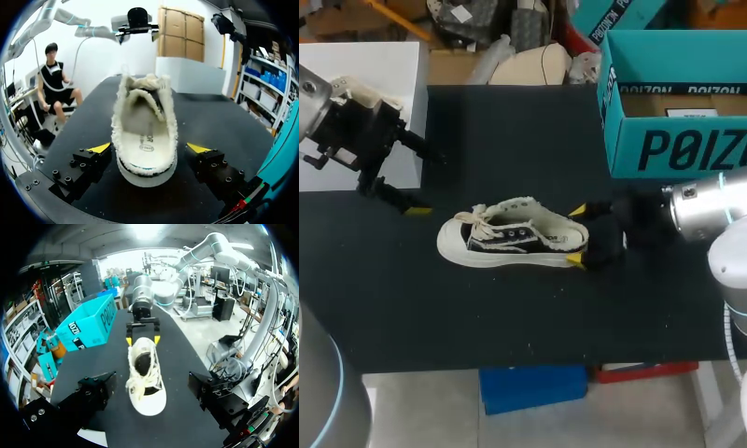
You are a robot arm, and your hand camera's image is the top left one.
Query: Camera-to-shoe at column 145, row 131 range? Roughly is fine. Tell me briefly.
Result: 0.14 m or so.
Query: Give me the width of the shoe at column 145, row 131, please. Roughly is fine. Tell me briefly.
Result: Approximately 0.08 m.
